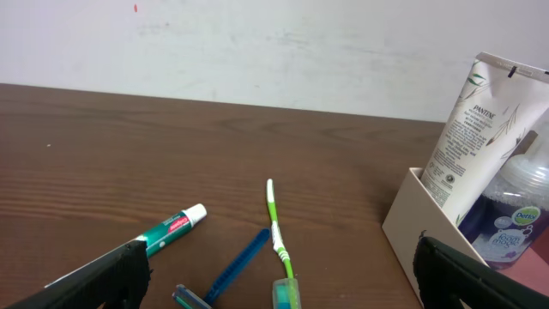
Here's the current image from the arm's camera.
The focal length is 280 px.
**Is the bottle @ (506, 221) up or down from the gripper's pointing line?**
down

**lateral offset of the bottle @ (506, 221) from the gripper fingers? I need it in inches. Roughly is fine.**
right by 9 in

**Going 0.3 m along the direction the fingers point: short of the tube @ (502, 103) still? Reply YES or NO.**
NO

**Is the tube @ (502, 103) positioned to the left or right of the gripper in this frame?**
right

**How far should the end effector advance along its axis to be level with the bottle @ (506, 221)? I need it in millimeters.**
140 mm

